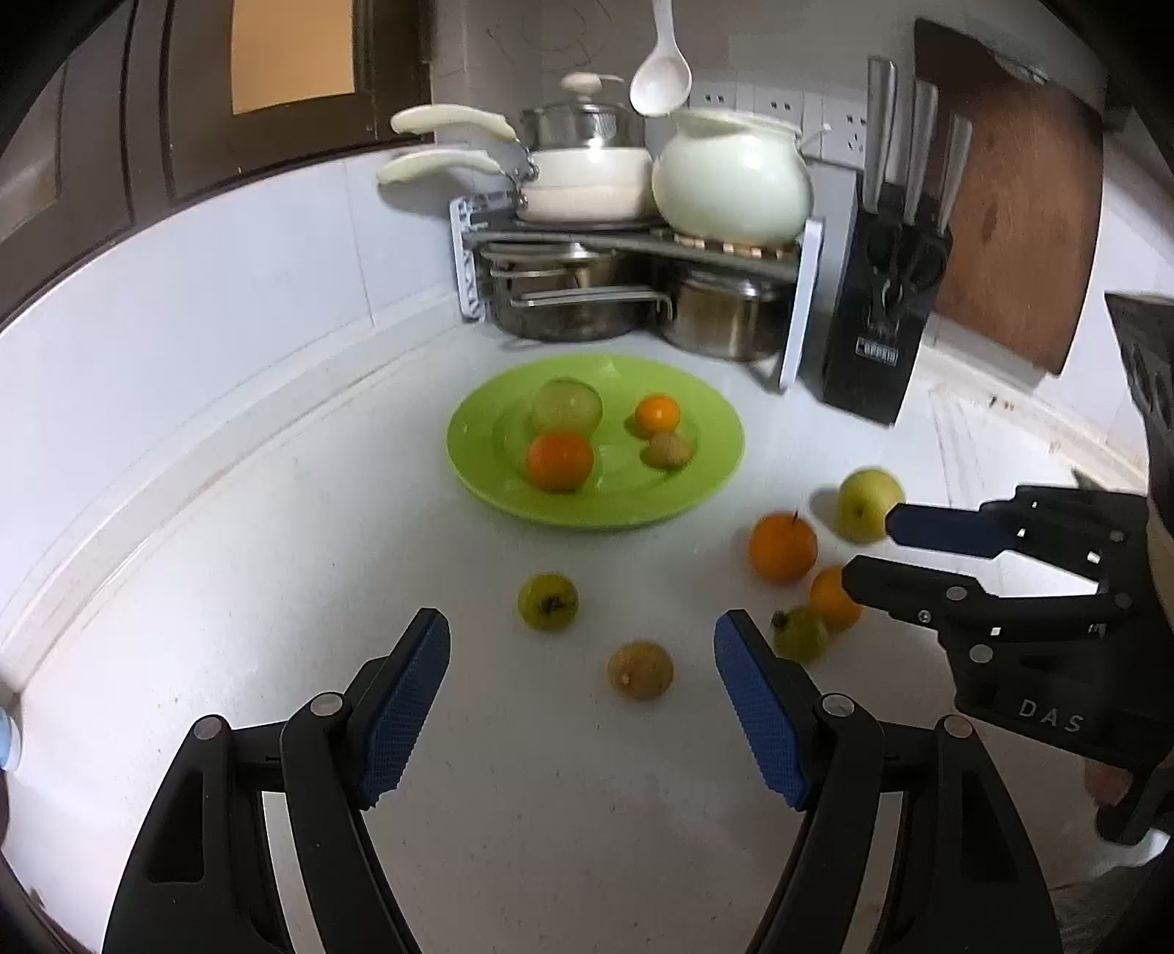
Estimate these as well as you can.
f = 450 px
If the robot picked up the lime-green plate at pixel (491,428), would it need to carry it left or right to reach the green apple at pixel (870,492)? right
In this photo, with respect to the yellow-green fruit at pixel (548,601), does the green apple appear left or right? right
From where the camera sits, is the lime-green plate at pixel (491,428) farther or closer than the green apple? farther
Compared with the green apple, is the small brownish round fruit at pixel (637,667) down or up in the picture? down
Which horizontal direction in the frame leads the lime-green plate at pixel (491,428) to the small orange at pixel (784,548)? right
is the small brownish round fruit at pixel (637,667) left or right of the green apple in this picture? left
